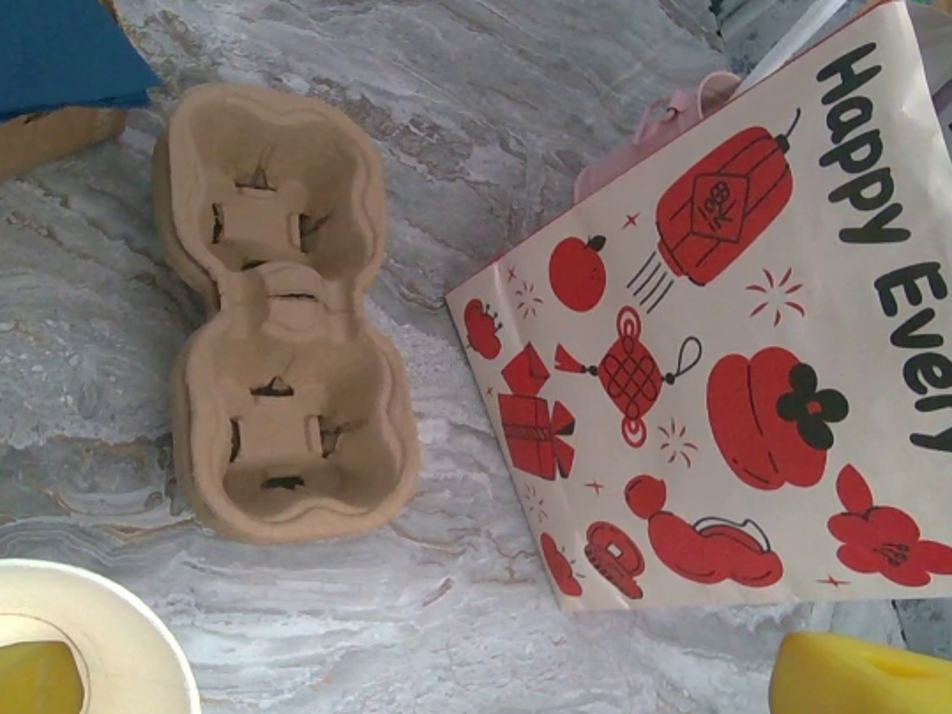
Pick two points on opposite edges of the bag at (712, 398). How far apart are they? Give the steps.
True span: about 20.9 cm
Opposite edges: (702, 122), (720, 603)
Span in the image = sqrt((720 - 702)^2 + (603 - 122)^2) = 481 px
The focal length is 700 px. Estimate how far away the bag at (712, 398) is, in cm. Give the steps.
Distance = focal length * true span / span in the image = 700 * 20.9 / 481 = 30.4 cm
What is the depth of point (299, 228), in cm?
36.8
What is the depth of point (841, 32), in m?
0.216
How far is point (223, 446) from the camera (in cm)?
28.6
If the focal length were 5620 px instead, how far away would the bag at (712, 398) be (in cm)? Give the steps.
Distance = focal length * true span / span in the image = 5620 * 20.9 / 481 = 244.2 cm
